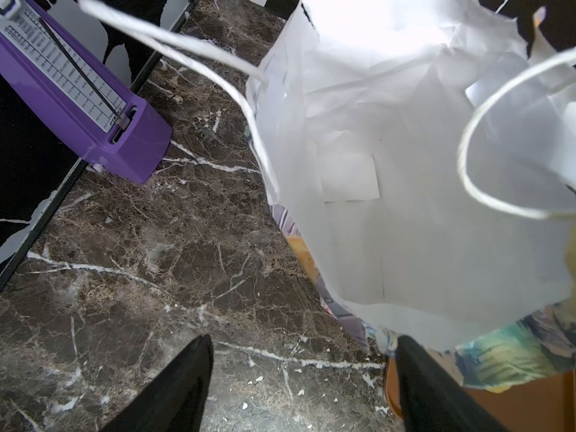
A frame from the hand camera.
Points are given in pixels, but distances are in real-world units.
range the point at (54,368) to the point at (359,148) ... 18.3 in.
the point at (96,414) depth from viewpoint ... 11.3 in.
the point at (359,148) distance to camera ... 14.5 in.
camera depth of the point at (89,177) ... 13.7 in.
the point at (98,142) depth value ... 11.4 in.
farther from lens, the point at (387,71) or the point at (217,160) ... The point at (217,160).
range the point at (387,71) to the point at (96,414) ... 17.7 in.
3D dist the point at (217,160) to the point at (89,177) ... 6.9 in.
